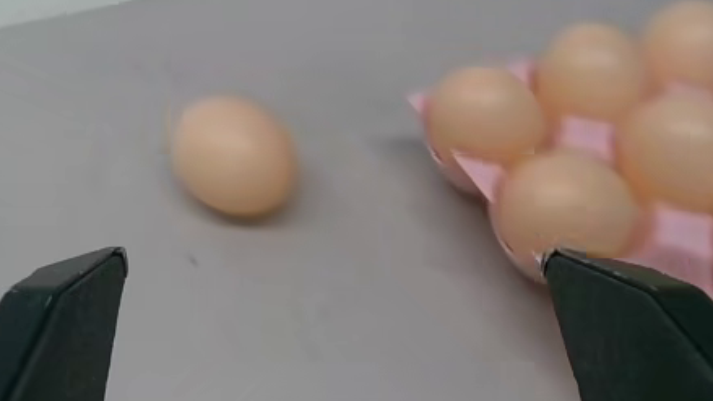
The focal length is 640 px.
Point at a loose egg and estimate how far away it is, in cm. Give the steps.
Location: (233, 156)
Opposite edges: (171, 158), (298, 158)
Size in the image = 298 - 171 = 127 px
True size ~ 4.2 cm
Depth = focal length * true size / size in the image = 640 * 4.2 / 127 = 21.2 cm
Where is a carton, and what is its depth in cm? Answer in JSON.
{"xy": [478, 176], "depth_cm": 20.9}
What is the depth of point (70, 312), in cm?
7.8
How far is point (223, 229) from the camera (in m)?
0.227
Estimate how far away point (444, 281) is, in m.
0.216
